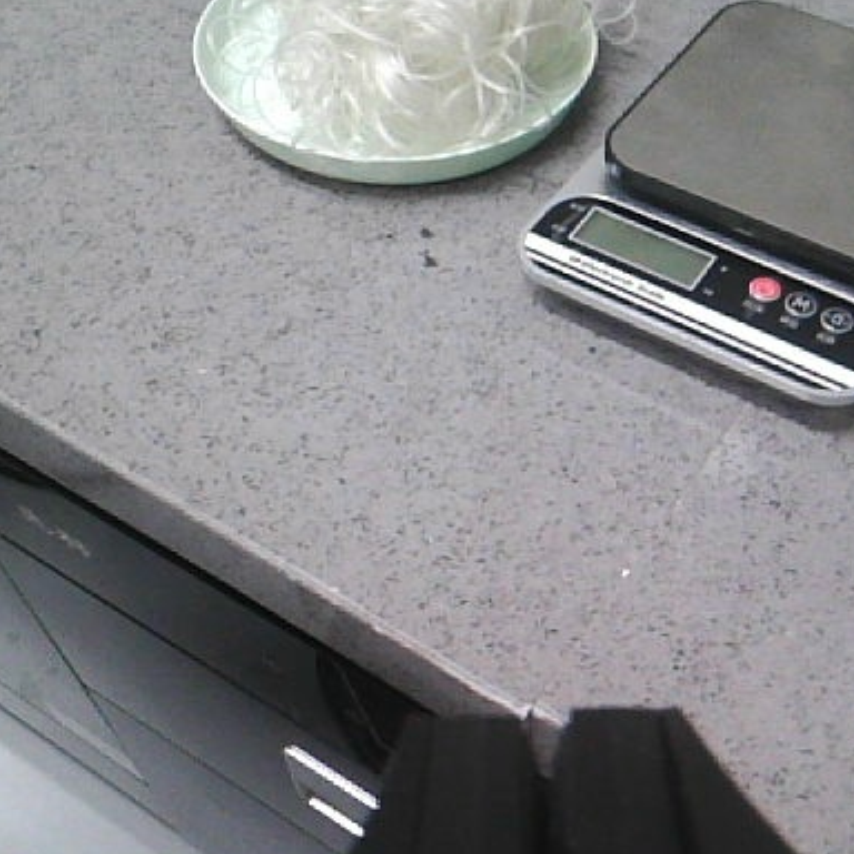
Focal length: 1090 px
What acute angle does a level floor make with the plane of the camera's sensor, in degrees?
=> 40°
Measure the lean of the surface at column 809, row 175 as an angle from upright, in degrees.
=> 89°
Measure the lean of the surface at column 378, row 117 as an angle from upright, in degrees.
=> 38°
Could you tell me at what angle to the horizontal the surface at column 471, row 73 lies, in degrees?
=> 58°
